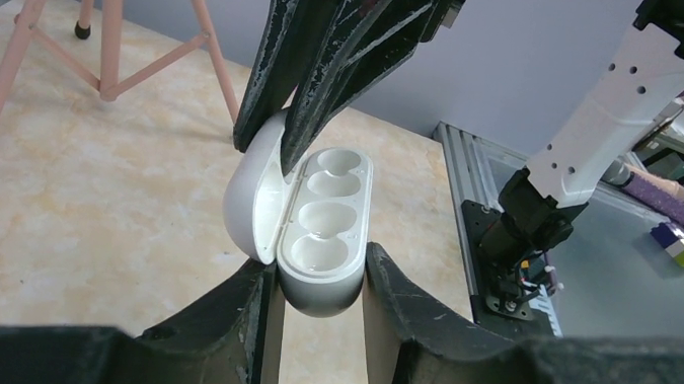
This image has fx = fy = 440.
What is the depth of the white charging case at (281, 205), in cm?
12.2
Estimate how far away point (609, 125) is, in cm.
42.3
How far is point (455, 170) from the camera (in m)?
0.741
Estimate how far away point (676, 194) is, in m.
0.925
